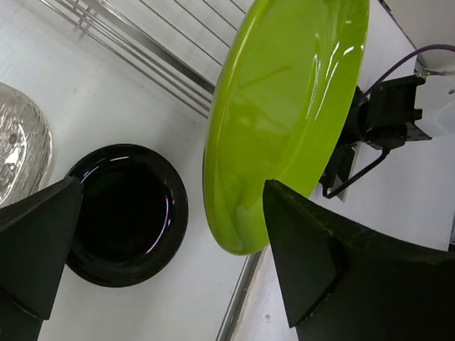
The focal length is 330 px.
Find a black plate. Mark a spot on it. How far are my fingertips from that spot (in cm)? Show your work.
Where the fingertips would meet: at (170, 186), depth ≈ 14.9 cm
Black plate: at (133, 221), depth ≈ 35.7 cm
Ahead = object depth − fingertip depth = 35.7 − 14.9 = 20.8 cm
Right of the fingertips ≈ -4.7 cm
Down from the fingertips ≈ 6.1 cm
Distance = √(ahead² + right² + down²) = √(20.8² + (-4.7)² + 6.1²) = 22.2 cm
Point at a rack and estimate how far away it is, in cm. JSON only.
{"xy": [166, 7], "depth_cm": 40.9}
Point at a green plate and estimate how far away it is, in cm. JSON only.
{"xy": [287, 83], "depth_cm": 17.8}
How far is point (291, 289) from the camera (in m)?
0.109
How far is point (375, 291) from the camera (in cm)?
6.0
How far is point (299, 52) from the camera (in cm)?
17.3
